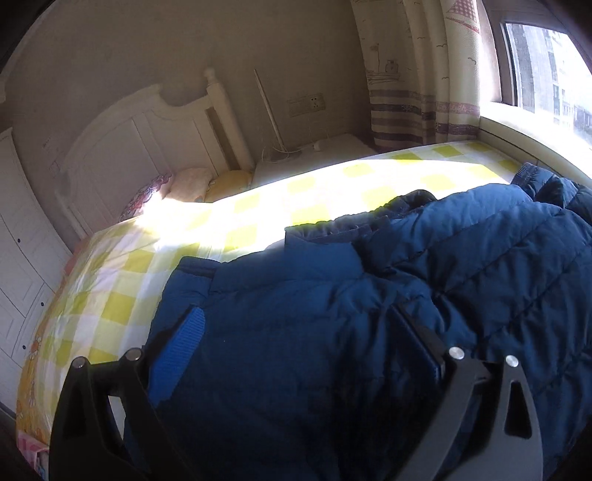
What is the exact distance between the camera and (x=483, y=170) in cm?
32.0

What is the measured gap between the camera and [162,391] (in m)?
0.058

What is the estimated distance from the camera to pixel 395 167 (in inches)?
15.88

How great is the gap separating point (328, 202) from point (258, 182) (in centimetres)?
60.3

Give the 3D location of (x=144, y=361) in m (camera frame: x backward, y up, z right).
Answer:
(-0.060, -0.042, -0.053)

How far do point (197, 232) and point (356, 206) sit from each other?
0.306m

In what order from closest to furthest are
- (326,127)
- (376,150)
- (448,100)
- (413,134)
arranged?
(448,100) < (413,134) < (376,150) < (326,127)

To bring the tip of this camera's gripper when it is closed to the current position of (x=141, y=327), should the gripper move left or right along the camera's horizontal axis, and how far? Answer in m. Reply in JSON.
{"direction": "left", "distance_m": 0.236}

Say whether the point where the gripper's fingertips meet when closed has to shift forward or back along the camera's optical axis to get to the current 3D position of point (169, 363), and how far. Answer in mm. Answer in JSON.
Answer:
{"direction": "back", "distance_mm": 61}

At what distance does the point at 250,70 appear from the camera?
84.5 centimetres

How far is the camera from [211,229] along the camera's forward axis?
0.420 m

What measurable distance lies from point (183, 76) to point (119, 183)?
75.5cm

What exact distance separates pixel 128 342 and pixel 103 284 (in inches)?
5.70

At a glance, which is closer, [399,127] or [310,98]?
[399,127]

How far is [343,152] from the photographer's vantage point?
2.919 ft

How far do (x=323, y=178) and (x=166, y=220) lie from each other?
368mm

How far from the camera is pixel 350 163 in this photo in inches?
18.18

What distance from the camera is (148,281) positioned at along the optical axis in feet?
1.157

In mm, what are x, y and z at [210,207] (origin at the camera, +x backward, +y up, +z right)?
(-501, 84, -195)

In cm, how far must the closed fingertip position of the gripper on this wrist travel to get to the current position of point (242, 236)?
26.0

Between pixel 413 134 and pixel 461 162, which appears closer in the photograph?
pixel 461 162

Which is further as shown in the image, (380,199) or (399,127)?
(399,127)

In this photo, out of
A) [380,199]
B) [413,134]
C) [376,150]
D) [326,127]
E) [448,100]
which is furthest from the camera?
[326,127]

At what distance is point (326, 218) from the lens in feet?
1.116

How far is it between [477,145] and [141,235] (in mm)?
839

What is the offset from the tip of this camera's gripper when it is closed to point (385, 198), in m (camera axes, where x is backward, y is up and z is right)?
(-0.207, 0.106, 0.144)

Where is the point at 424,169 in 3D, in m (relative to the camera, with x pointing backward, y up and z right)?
(-0.372, 0.143, 0.250)
